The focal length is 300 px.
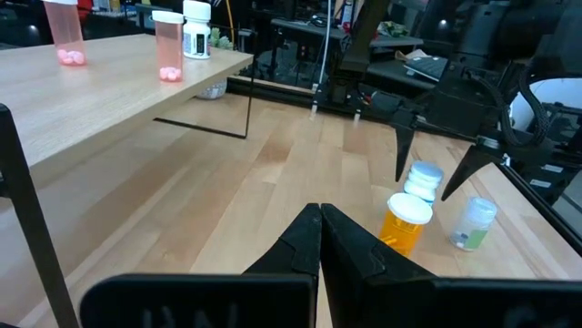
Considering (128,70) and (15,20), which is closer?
(128,70)

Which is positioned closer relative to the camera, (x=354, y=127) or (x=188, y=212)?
(x=188, y=212)

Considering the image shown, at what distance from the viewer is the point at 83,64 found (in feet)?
0.993

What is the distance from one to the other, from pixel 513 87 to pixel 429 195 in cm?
13.6

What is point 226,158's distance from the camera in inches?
19.38

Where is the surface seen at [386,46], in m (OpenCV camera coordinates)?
(0.351, -0.459, 1.112)

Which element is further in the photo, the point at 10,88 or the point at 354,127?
the point at 354,127

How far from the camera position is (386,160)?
583 millimetres

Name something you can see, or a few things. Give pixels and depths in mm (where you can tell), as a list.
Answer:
- clear bottle (473, 223)
- orange bottle (403, 221): 310 mm

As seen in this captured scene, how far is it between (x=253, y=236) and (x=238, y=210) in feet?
0.166

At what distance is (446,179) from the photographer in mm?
541

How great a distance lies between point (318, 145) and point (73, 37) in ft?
1.369

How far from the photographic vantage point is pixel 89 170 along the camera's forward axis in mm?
407

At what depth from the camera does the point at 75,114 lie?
20.4 cm

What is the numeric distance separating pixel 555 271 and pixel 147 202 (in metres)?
0.531

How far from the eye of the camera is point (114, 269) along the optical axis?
292 millimetres

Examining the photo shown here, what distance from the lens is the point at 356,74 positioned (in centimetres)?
66.6

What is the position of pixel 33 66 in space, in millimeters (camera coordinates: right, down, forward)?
(-240, -92, 269)
